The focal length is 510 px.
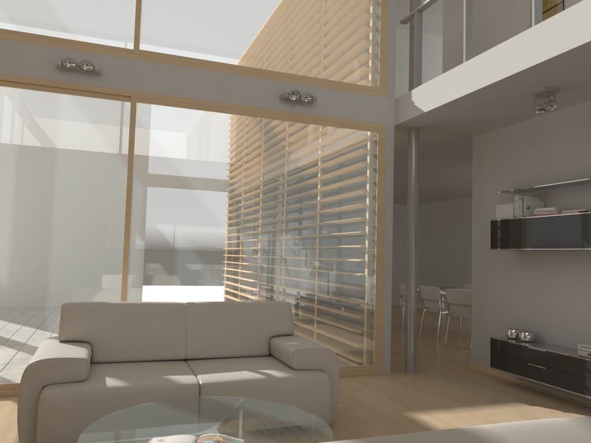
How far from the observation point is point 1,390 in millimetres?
4237

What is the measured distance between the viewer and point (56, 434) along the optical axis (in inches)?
116

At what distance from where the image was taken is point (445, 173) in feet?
28.5

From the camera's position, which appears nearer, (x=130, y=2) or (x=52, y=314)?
(x=52, y=314)

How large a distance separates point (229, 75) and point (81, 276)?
2.35m

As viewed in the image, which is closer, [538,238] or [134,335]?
[134,335]

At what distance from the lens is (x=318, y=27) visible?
5.41 metres

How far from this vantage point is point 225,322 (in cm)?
402

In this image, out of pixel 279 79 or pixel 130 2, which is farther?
pixel 279 79

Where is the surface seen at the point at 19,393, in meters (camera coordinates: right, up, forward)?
(-1.63, -1.01, 3.01)

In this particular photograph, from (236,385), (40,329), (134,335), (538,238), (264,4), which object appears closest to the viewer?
(236,385)

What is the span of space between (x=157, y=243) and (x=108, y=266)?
47cm

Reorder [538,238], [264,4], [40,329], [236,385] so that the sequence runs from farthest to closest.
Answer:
[264,4]
[538,238]
[40,329]
[236,385]

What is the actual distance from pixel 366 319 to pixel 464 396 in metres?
1.23

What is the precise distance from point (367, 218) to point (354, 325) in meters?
1.14

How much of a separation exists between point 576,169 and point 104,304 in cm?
425

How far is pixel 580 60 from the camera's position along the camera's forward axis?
12.1 feet

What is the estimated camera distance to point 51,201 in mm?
4442

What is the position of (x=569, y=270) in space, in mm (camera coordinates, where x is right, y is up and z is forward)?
(2531, -451, 4730)

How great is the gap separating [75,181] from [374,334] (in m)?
3.31

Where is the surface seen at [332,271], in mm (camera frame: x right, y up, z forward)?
(380, -518, 5309)

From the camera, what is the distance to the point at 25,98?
14.5ft

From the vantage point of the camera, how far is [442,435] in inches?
44.3
